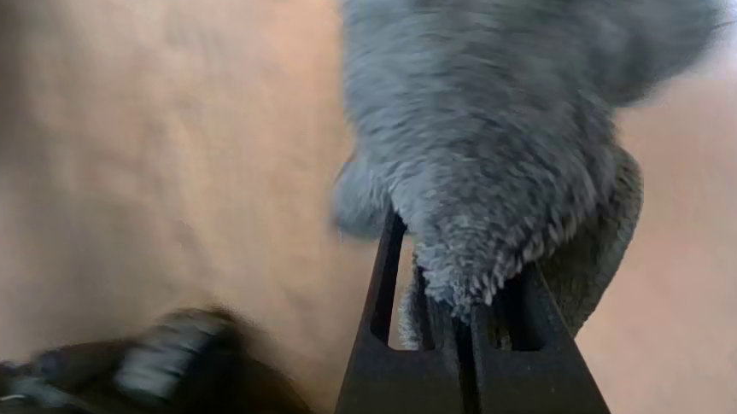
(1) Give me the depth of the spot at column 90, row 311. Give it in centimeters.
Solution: 69.2 centimeters.
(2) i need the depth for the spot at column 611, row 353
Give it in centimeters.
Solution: 43.3 centimeters.
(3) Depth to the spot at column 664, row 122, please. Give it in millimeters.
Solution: 345 millimeters.
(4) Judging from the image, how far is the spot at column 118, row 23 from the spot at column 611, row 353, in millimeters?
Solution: 513 millimeters.
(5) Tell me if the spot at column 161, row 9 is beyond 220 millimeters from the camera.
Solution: Yes.
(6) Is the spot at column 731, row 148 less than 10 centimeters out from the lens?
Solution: No.
